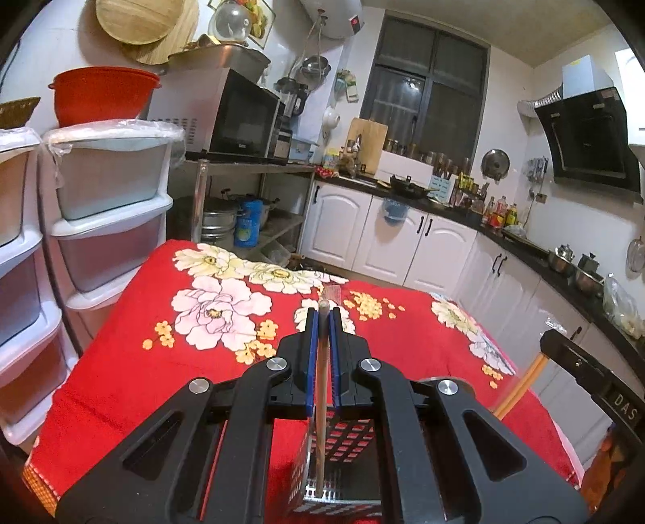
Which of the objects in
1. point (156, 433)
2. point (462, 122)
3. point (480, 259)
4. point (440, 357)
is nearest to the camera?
point (156, 433)

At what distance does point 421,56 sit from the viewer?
1.725 meters

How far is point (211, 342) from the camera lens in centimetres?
31.5

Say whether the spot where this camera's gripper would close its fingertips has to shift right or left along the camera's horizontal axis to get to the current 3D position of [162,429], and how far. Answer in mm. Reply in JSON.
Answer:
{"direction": "left", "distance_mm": 43}

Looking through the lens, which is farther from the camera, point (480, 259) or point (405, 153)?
point (405, 153)

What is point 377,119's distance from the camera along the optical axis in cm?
207.8

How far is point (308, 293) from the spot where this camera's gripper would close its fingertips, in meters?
0.337

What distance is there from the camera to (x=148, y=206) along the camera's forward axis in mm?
451

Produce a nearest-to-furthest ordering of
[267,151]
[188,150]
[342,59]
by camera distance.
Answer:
[188,150]
[267,151]
[342,59]

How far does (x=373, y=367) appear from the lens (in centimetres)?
7.5

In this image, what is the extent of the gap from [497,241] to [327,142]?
1.602 m

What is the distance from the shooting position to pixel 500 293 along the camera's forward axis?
1.097 m

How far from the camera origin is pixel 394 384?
66mm

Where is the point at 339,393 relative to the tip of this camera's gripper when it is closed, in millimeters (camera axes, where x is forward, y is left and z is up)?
(-62, -6, -7)

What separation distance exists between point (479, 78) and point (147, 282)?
115.39 inches

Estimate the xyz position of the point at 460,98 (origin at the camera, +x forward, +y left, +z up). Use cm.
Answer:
(175.9, -134.5, 153.8)

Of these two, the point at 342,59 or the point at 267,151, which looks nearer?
the point at 267,151

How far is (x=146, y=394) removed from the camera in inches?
7.95

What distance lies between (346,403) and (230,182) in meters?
1.469

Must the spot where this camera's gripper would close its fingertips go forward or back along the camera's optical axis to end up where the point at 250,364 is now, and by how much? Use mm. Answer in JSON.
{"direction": "forward", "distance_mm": 172}

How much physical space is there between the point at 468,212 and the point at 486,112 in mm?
1067

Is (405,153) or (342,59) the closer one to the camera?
(342,59)

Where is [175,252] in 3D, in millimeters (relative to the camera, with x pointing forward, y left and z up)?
(460, 308, 11)

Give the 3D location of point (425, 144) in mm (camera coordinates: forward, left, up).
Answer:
(2003, -959, 1048)

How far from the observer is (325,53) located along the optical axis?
1520mm

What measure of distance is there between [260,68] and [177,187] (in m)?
0.488

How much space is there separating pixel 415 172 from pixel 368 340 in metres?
1.989
